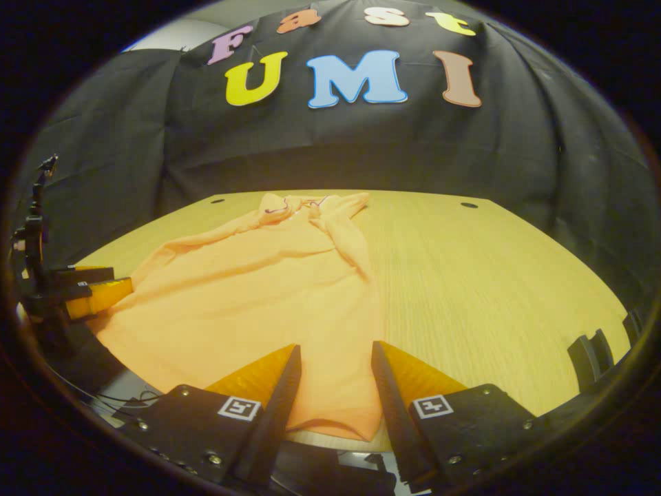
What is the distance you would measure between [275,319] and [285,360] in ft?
0.258

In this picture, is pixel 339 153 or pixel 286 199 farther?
pixel 339 153

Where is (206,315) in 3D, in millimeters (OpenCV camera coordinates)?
(-131, 79, 195)

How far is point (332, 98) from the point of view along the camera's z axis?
61.5cm

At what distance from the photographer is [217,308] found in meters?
0.206

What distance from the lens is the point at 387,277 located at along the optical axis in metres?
0.255

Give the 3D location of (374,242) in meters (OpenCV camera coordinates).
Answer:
(0.072, -0.011, 0.351)

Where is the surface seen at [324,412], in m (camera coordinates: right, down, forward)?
(-0.005, 0.120, 0.104)

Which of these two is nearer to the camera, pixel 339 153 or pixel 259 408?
pixel 259 408

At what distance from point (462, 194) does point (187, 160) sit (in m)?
1.206

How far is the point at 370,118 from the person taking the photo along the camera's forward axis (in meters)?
0.622

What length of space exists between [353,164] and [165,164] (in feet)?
3.210

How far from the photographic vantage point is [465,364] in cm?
12.9

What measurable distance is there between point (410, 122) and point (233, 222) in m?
0.648

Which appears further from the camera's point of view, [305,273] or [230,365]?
[305,273]

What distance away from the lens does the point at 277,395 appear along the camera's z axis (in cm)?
8.0

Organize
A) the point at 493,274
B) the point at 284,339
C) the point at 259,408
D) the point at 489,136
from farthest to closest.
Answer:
the point at 489,136 > the point at 493,274 > the point at 284,339 > the point at 259,408

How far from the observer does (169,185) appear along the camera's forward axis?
85.4cm

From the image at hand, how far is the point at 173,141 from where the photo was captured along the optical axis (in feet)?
2.569

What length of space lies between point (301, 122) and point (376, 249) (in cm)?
66.0

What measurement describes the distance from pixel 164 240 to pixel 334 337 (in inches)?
18.55

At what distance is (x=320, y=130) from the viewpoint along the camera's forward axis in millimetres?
682

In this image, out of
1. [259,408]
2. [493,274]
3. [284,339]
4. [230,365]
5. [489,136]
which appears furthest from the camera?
[489,136]
